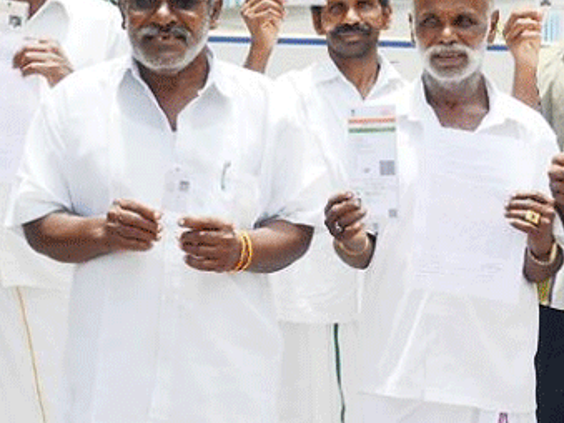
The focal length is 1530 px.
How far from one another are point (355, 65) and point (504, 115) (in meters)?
0.82

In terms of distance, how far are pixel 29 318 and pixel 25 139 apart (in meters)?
0.65

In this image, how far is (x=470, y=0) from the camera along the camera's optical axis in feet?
12.1

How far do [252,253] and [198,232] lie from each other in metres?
0.15

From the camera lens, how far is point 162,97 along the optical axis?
3.57m

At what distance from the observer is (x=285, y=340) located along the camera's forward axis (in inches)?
179

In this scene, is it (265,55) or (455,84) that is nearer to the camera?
(455,84)

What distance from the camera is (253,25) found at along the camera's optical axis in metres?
4.87

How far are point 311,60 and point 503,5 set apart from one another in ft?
79.0

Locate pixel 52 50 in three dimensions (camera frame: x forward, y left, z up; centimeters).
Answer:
(414, 60, 42)

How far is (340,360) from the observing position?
178 inches

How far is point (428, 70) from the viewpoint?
374 centimetres

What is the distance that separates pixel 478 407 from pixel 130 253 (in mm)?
924

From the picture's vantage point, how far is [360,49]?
14.6 feet

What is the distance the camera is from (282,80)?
4.55 metres

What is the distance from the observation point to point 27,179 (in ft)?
11.5

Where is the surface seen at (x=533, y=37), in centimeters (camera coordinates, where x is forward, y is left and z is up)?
(429, -70, 49)

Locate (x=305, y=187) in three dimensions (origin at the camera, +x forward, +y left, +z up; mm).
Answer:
(3548, -54, 55)

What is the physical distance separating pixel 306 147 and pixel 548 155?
0.60m
